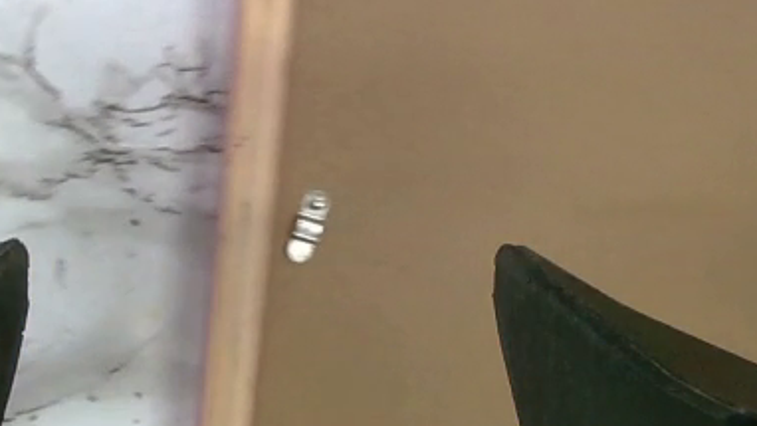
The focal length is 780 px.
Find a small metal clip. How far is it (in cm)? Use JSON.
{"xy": [310, 224], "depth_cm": 24.9}
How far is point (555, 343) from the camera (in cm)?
11.6
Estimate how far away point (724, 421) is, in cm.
7.1
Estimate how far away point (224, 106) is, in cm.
24.7
